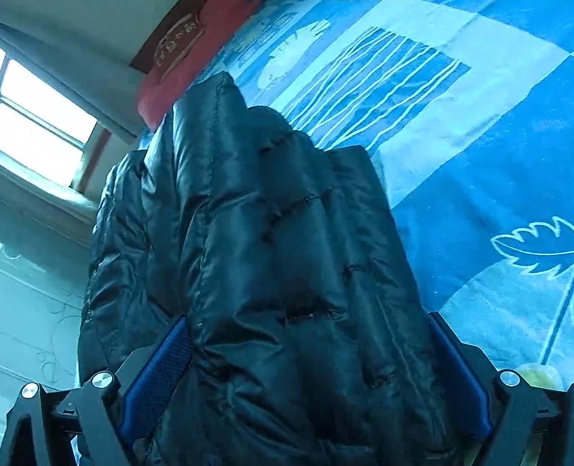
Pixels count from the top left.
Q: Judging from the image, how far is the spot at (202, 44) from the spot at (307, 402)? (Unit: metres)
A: Roughly 1.407 m in a straight line.
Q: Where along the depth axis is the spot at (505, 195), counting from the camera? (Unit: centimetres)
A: Approximately 9.1 cm.
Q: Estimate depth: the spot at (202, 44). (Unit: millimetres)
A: Approximately 1093 mm.
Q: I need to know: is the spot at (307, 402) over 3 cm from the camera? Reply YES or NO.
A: YES.
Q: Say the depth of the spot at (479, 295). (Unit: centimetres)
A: 8.8 cm.
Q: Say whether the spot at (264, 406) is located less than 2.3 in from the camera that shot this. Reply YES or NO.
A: NO.
